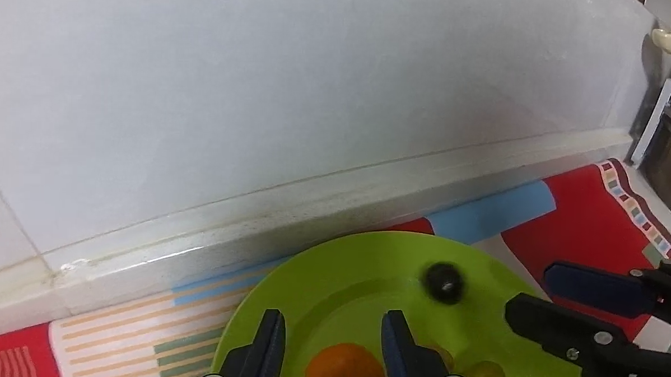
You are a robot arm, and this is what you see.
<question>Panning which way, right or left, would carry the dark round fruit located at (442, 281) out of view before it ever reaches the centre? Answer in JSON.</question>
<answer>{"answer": "left"}</answer>
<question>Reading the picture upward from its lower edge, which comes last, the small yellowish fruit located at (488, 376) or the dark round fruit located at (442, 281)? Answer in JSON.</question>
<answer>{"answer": "the dark round fruit"}</answer>
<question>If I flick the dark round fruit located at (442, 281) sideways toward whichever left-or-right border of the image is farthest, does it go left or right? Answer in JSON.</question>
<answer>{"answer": "left"}</answer>
